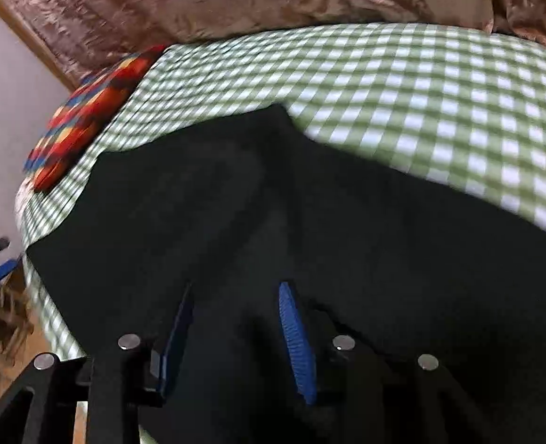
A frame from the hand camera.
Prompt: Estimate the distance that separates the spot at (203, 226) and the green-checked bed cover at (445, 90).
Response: Estimated: 24.3 cm.

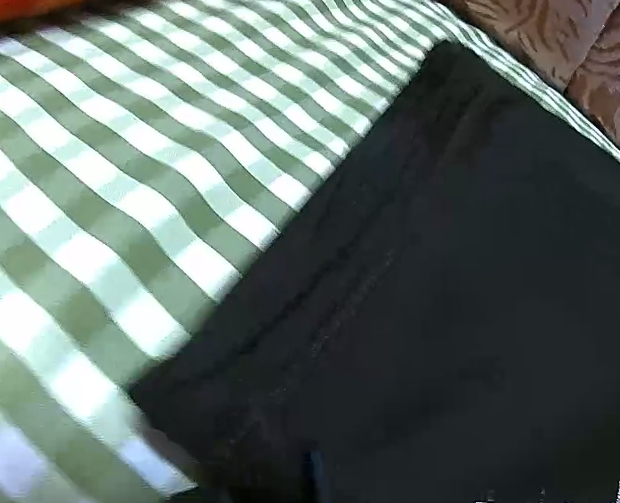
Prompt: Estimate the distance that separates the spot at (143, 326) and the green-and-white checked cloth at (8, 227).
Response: Estimated: 5.9 cm.

